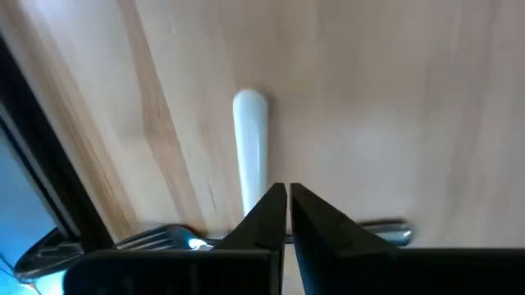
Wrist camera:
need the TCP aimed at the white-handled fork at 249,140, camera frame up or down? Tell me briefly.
Direction: up.
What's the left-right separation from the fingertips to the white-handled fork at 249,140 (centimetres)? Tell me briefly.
That's 1.8 centimeters left.
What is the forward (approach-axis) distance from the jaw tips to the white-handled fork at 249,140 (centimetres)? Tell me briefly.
3.9 centimeters forward.
